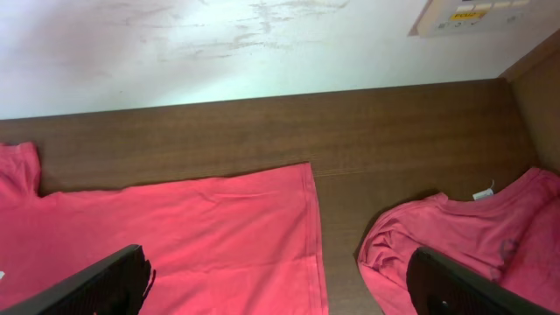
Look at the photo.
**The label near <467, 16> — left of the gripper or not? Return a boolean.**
false

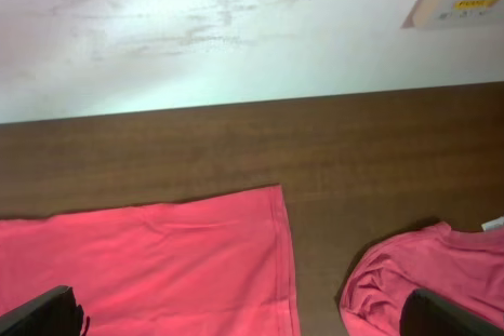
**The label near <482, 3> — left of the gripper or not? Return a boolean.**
false

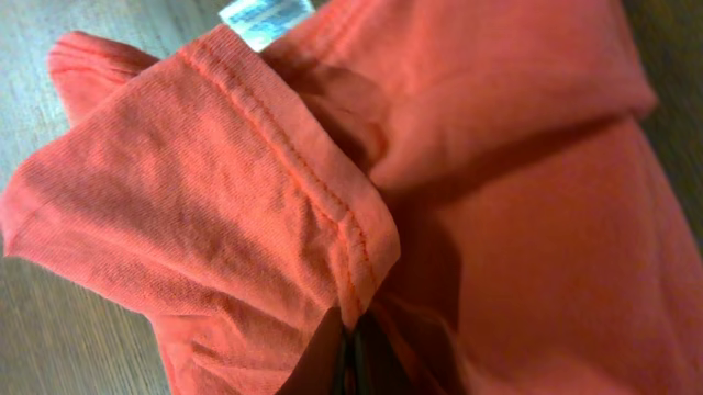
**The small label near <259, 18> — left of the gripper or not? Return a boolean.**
true

